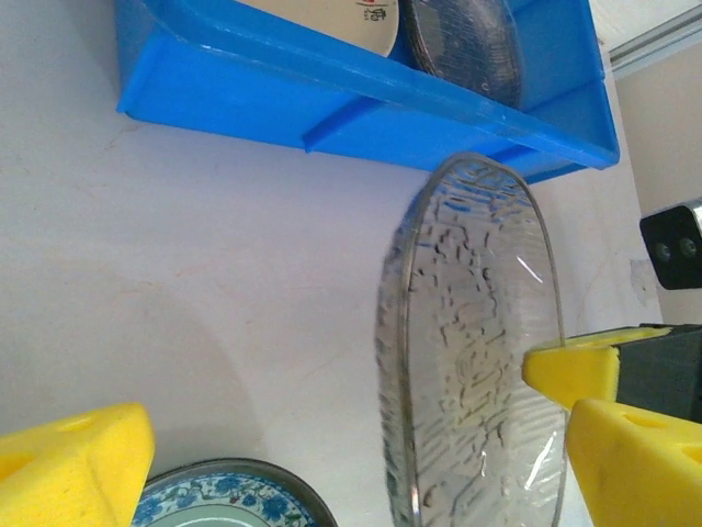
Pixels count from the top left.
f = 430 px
In the frame, which way do you look from the teal-patterned plate near (242, 493) to find the bright-blue plastic bin near (283, 101): down or up? up
Is the bright-blue plastic bin near (283, 101) left or right of the fingertips from this viewpoint? left
To be centred horizontally in the shot, must the teal-patterned plate near (242, 493) move to the right or to the left? right
